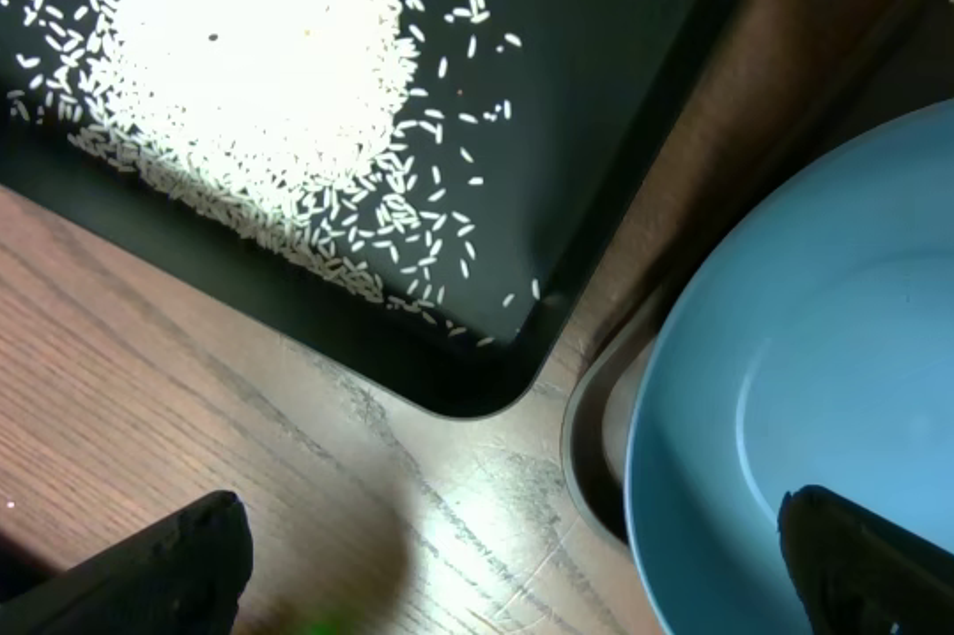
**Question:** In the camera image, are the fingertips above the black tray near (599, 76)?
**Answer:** no

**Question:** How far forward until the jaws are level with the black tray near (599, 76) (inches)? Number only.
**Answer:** 5.1

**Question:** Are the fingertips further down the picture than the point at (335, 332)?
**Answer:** yes

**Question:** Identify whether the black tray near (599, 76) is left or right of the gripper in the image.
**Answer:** right

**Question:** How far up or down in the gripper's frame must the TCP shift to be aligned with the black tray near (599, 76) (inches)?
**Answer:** up by 2.4

